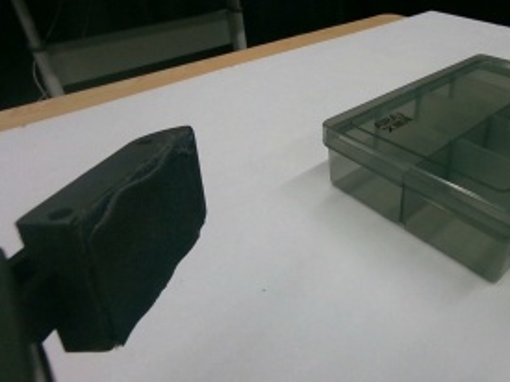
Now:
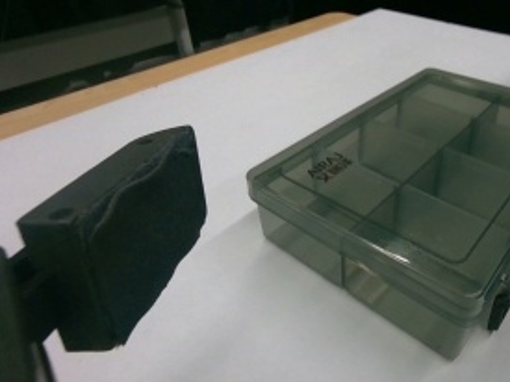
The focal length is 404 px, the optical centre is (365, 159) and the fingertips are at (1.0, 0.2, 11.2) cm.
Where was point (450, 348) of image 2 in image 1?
[493, 271]
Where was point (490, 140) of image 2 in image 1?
out of view
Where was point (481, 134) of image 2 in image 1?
out of view
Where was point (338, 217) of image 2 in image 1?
[402, 156]
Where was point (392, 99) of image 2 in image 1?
[446, 76]
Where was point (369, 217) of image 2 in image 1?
[429, 157]
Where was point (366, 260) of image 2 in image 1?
[424, 190]
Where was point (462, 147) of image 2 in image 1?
out of view
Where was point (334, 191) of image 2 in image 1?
[398, 139]
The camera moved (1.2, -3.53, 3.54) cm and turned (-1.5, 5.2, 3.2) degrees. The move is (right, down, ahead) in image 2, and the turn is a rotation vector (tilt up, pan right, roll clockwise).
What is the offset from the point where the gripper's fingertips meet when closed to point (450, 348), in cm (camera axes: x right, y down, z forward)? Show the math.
Match in image 1: (493, 271)
Lens distortion: small
Corrected for the turn = (493, 271) rotated by (1.5, -5.2, -3.2) degrees = (459, 251)
Parallax in y = 251 − 348 = -97 px
Pixels from centre = 251 − 159 = 92 px
Depth = (focal length × move down − pixels from centre × move ahead) / parallax = (404 × (-3.53) − 92 × 3.54) / (-97) = (-1426.12 − 325.68) / (-97) = -1751.8 / (-97) = 18.1 cm
Right of the camera = (x − centre x) × depth / focal length = (450 − 365) × 18.1 / 404 = 3.8 cm
Down from the camera = (y − centre y) × depth / focal length = (348 − 159) × 18.1 / 404 = 8.5 cm
Offset = (right, down, depth) − fingertips = (3.8, 8.5, 18.1) − (1.0, 0.2, 11.2) = (2.8, 8.3, 6.9) cm
If I closed now, would that point be between the fingertips? no
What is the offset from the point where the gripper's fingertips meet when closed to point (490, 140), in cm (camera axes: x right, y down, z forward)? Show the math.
Match in image 1: out of view, so can't triangulate
Estimated depth ≈ 27.9 cm
Right of the camera = (x − centre x) × depth / focal length = (490 − 365) × 27.9 / 404 = 8.6 cm
Down from the camera = (y − centre y) × depth / focal length = (140 − 159) × 27.9 / 404 = -1.3 cm
Offset = (right, down, depth) − fingertips = (8.6, -1.3, 27.9) − (1.0, 0.2, 11.2) = (7.6, -1.5, 16.7) cm
If I closed now, would that point be between the fingertips? no
